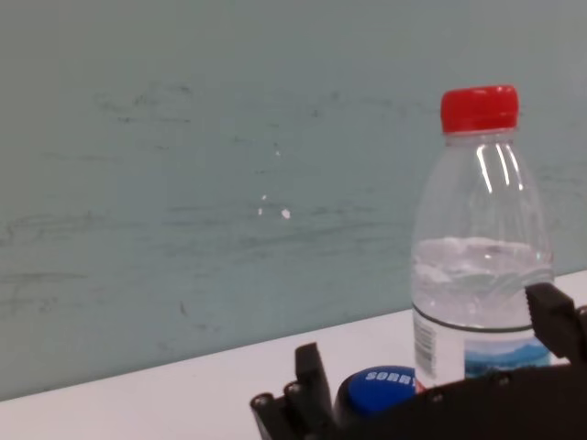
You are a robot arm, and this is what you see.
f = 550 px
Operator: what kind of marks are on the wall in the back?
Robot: it has dark horizontal scuffs and a few small white chips.
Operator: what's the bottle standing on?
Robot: a plain white surface
Operator: How far away from the viewer does the blue dome seen at <375, 390> sit (centimeters)? Round it. Answer in JSON.
Robot: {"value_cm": 36}
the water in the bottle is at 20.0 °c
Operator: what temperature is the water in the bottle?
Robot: 20.0 °c
Operator: Say the depth of the bottle seen at <481, 274>. Use centimeters. Round it. Answer in JSON.
Robot: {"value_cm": 24}
Operator: does the spot at pixel <85, 275> exceed 100 cm in distance from the camera
Answer in JSON.
Robot: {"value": false}
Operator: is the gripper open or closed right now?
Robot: it's open
